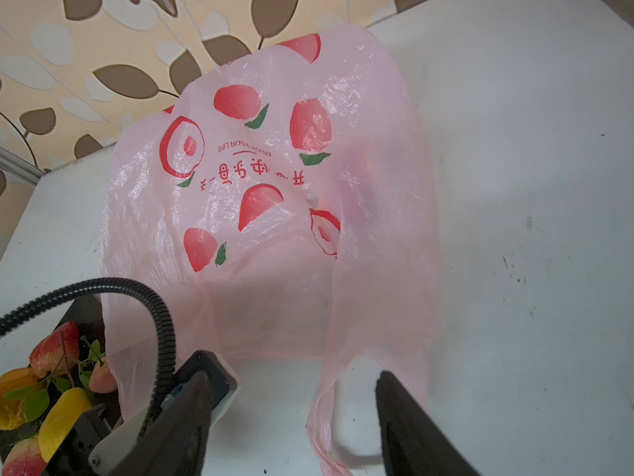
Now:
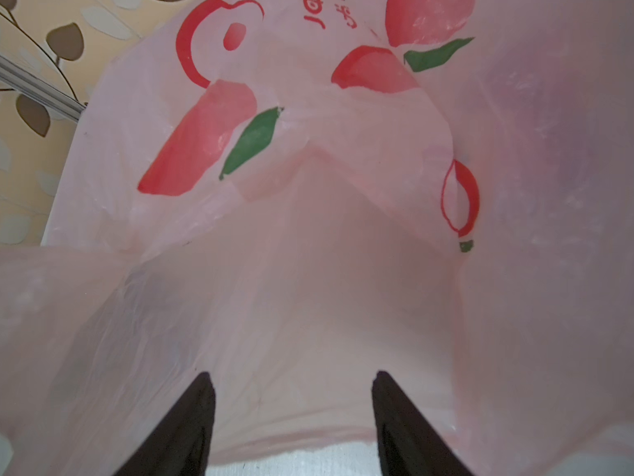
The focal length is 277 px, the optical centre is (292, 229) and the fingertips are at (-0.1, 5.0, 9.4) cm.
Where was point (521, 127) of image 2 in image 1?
[351, 202]
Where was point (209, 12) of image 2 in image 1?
[176, 127]
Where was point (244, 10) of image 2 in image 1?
[193, 127]
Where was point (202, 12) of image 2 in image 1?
[172, 127]
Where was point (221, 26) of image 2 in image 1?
[179, 135]
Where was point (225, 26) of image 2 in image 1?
[184, 137]
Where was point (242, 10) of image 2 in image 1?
[192, 127]
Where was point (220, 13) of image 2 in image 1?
[179, 128]
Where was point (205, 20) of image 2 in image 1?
[174, 133]
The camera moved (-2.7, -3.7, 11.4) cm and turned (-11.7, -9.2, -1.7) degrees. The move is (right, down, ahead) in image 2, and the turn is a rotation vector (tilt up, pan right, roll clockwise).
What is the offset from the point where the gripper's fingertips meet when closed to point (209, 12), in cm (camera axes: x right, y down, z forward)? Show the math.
Same point in image 1: (176, 127)
Lens distortion: small
Without the rotation = (176, 127) rotated by (11.7, 9.2, 1.7) degrees = (221, 61)
Disparity in y = 61 - 12 = 49 px
Pixels from centre = 61 - 229 = -168 px
Depth = (focal length * move down - pixels from centre * move ahead) / disparity = (277 * (-3.7) - (-168) * 11.4) / 49 = (-1024.9 - (-1915.2)) / 49 = 890.3 / 49 = 18.2 cm
Right of the camera: about -5.5 cm
Down from the camera: about -13.4 cm
From the fingertips = (right, down, depth) - fingertips = (-5.5, -13.4, 18.2) - (-0.1, 5.0, 9.4) = (-5.4, -18.4, 8.8) cm
Between the fingers? no
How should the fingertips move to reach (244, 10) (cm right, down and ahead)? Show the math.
Same point in image 1: (193, 127)
Lens distortion: small
Without the rotation = (193, 127) rotated by (11.7, 9.2, 1.7) degrees = (238, 60)
Disparity in y = 60 - 10 = 50 px
Pixels from centre = 60 - 229 = -169 px
Depth = (focal length * move down - pixels from centre * move ahead) / disparity = (277 * (-3.7) - (-169) * 11.4) / 50 = (-1024.9 - (-1926.6)) / 50 = 901.7 / 50 = 18.0 cm
Right of the camera: about -3.2 cm
Down from the camera: about -13.4 cm
From the fingertips = (right, down, depth) - fingertips = (-3.2, -13.4, 18.0) - (-0.1, 5.0, 9.4) = (-3.1, -18.4, 8.6) cm
Between the fingers? no
